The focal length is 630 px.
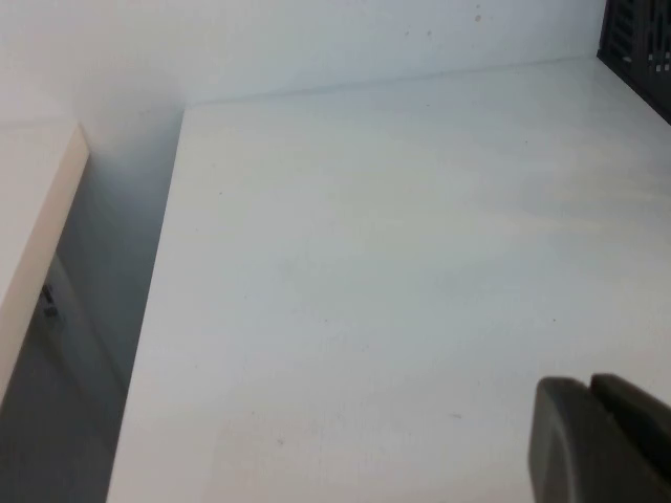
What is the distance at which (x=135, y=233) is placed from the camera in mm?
660

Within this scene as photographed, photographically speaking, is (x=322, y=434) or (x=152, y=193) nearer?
(x=322, y=434)

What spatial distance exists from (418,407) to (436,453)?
0.03 meters

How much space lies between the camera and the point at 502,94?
0.55 meters

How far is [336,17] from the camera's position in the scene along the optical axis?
21.46 inches

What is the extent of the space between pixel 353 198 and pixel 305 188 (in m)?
0.04

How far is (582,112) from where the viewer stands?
20.30 inches

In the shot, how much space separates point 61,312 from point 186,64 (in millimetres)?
300

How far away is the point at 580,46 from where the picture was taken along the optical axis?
1.928ft

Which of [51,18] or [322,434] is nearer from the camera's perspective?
[322,434]

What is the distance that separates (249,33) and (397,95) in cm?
13.9

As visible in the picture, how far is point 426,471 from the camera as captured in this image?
0.28m

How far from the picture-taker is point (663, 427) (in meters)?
0.09

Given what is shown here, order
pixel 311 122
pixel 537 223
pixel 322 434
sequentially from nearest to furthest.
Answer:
1. pixel 322 434
2. pixel 537 223
3. pixel 311 122

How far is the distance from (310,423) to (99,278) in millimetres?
459

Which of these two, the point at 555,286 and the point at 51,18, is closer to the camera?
the point at 555,286

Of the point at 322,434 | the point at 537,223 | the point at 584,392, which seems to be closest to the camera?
the point at 584,392

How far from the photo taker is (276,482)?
283mm

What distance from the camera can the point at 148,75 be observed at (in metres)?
0.56

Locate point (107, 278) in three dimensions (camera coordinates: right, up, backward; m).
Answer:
(-0.244, -0.020, -0.692)

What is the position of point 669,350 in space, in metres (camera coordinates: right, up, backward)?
(0.171, -0.046, -0.322)

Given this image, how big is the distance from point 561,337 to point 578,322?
1.6cm

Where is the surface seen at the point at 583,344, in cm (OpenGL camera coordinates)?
(13.1, -4.4, -33.0)
